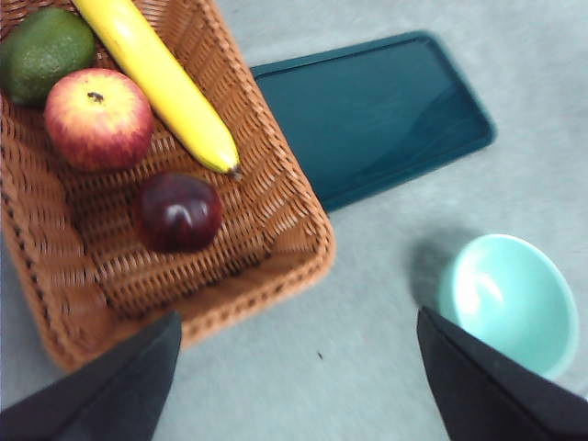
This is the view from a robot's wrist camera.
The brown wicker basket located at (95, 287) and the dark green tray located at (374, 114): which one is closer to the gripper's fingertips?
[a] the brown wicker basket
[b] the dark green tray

a

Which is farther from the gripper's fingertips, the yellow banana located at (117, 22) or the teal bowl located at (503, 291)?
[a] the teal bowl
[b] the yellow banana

a

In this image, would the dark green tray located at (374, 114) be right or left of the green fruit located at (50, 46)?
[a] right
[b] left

a

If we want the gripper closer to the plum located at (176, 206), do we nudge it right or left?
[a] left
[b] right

a

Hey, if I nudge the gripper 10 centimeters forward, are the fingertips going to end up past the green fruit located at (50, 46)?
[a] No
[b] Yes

a

